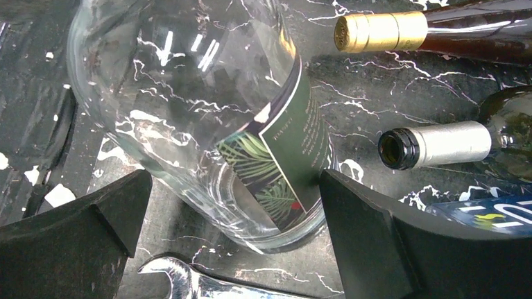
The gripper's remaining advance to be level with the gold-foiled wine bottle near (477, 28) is 0.131 m.
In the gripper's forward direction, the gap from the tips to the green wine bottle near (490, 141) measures 0.043 m.
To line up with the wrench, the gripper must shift left.
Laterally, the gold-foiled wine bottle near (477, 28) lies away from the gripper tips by 0.192 m right.
